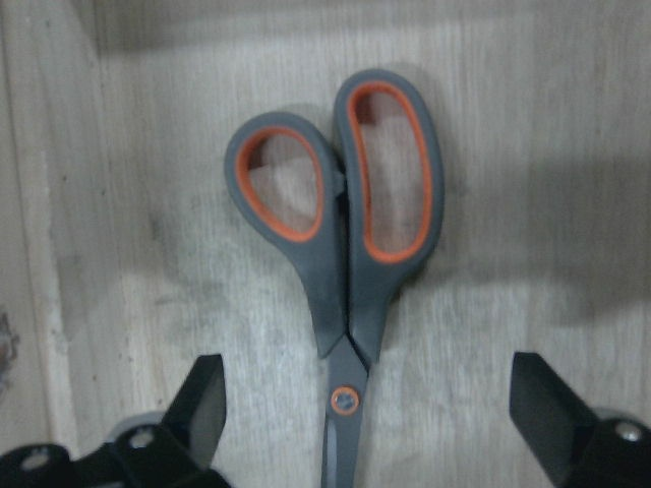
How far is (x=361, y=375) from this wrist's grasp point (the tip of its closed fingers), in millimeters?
20

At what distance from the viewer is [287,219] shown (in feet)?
0.591

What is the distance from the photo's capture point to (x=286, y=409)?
0.616ft

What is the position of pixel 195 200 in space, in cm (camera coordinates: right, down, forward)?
(-5.3, -1.6, 18.2)

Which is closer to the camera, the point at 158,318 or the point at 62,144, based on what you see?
the point at 62,144

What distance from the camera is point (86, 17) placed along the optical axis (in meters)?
0.173

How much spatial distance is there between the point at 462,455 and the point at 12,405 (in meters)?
0.156

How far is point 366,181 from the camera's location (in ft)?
0.553

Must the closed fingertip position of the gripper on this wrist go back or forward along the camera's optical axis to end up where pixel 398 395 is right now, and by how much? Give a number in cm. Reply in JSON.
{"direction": "forward", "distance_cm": 2.5}

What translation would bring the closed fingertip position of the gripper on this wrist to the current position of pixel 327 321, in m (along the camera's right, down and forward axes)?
(-0.014, -0.010, 0.016)

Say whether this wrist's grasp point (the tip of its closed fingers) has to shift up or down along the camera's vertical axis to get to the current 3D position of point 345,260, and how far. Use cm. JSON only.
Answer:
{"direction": "up", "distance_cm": 3.2}

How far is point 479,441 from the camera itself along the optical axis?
0.183 m

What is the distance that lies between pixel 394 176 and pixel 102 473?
127mm

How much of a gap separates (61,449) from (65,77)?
0.124m

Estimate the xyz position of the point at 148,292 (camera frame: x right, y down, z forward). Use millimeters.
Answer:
(-73, 19, 186)

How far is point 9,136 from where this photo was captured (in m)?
0.143

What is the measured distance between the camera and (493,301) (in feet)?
0.581

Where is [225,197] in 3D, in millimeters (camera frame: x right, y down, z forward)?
(-41, -17, 181)

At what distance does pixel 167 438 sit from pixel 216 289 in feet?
0.298

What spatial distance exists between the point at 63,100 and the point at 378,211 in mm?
115

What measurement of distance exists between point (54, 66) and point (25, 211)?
0.049 m

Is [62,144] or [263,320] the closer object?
[62,144]

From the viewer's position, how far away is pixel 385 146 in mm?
174

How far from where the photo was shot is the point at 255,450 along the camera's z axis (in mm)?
190
